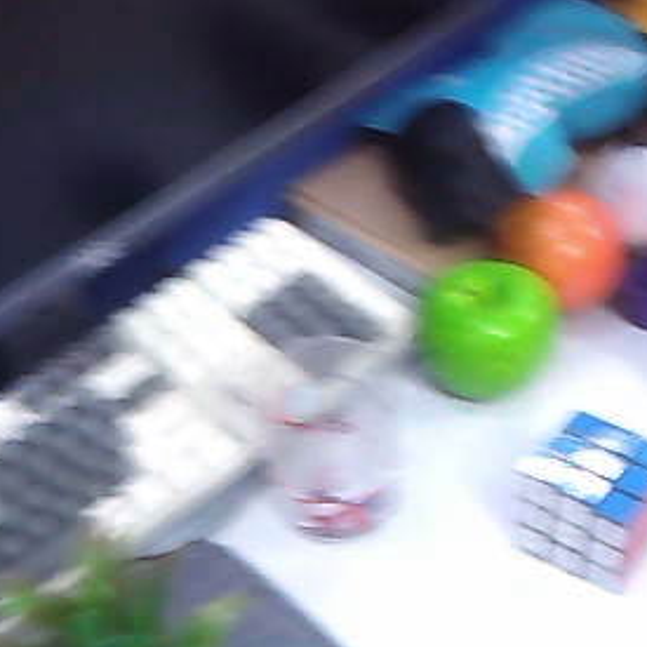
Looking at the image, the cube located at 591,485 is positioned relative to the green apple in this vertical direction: down.
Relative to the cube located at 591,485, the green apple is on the left in the image.
